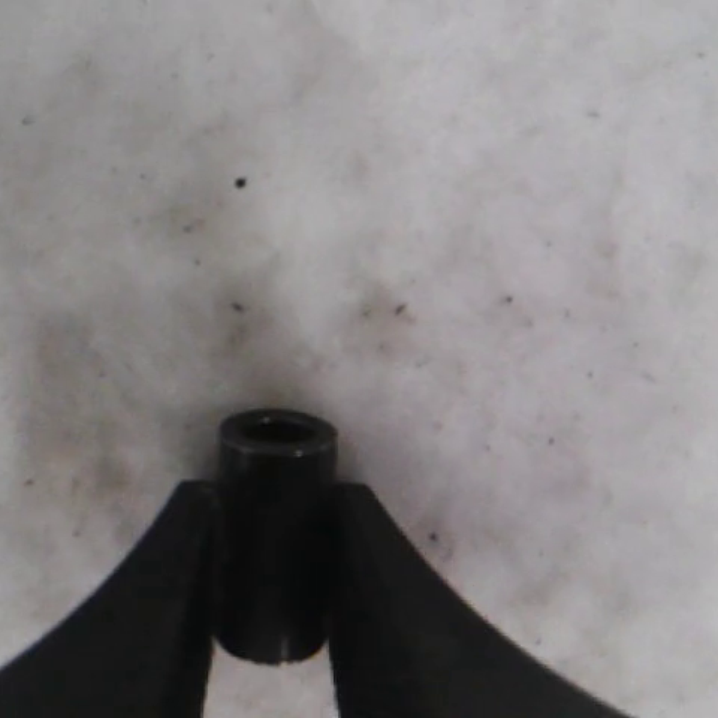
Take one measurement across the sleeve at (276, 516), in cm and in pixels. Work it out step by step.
Physical size: about 3.7 cm
Edges: (276, 409), (276, 663)
Size in the image = 663 - 409 = 254 px
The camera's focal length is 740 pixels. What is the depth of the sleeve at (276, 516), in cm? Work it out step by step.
Distance from the camera = focal length * physical size / size in the image = 740 * 3.7 / 254 = 10.8 cm
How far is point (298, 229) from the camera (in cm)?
11.7
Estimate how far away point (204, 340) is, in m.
0.121
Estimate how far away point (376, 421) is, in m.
0.122
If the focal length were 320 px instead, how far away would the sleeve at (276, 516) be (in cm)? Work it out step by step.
Distance from the camera = focal length * physical size / size in the image = 320 * 3.7 / 254 = 4.7 cm
